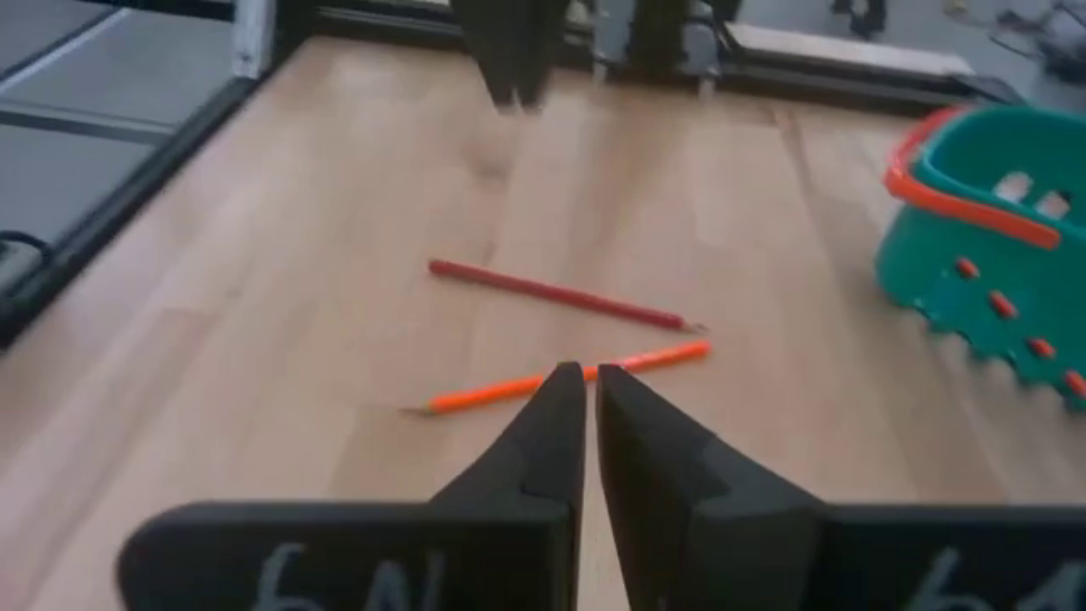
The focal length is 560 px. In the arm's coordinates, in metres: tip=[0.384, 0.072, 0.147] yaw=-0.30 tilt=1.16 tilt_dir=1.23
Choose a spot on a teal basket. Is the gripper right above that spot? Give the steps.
Teal basket: at (981, 252)
Where the gripper would land: below the image
Error right in the image ≈ 0.242 m
Error up in the image ≈ 0.175 m
Image right, in the arm's axes = (cos(yaw), sin(yaw)) = (cos(-0.30), sin(-0.30)) = (0.955, -0.296)
Image up, in the arm's axes = (-sin(yaw), cos(yaw)) = (0.296, 0.955)
Move = error right · image right + error up · image up = 0.242 · (0.955, -0.296) + 0.175 · (0.296, 0.955) = (0.283, 0.095) m
Goal = tip + move = (0.384, 0.072) + (0.283, 0.095) = (0.667, 0.167) m
Distance to move = √(0.283² + 0.095²) = 0.299 m
Lined up (within 0.02 m)? 0.299 ≥ 0.02, so no
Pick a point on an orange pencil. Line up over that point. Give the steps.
Orange pencil: at (459, 401)
Where the gripper would land: below the image
Error right in the image ≈ -0.042 m
Error up in the image ≈ 0.104 m
Image right, in the arm's axes = (cos(yaw), sin(yaw)) = (cos(-0.30), sin(-0.30)) = (0.955, -0.296)
Image up, in the arm's axes = (-sin(yaw), cos(yaw)) = (0.296, 0.955)
Move = error right · image right + error up · image up = -0.042 · (0.955, -0.296) + 0.104 · (0.296, 0.955) = (-0.009, 0.112) m
Goal = tip + move = (0.384, 0.072) + (-0.009, 0.112) = (0.375, 0.184) m
Distance to move = √((-0.009)² + 0.112²) = 0.112 m
Lined up before the move (within 0.02 m)? 0.112 ≥ 0.02, so no
